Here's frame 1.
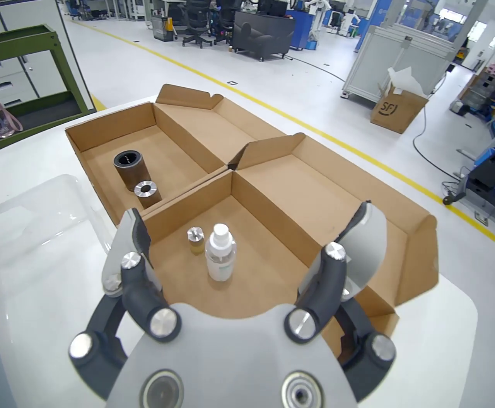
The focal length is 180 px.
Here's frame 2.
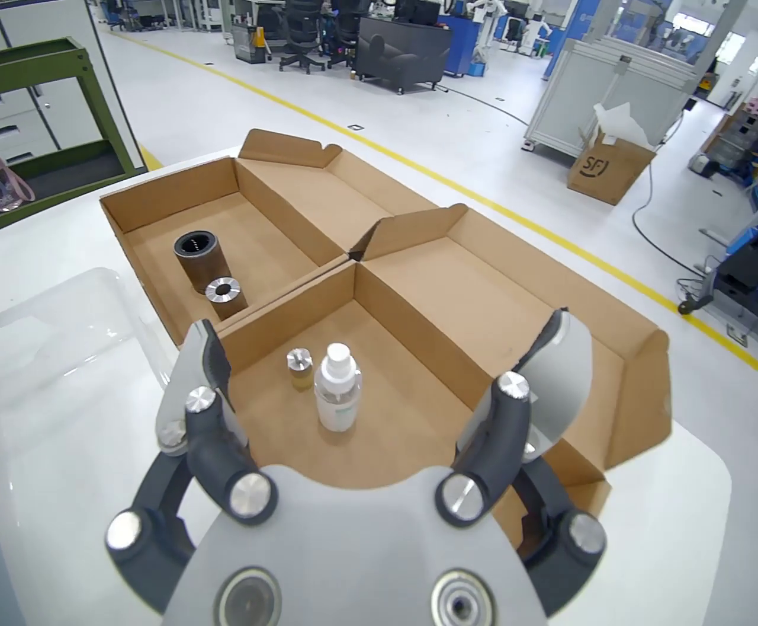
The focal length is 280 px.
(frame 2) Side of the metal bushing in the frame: left.
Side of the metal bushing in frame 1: left.
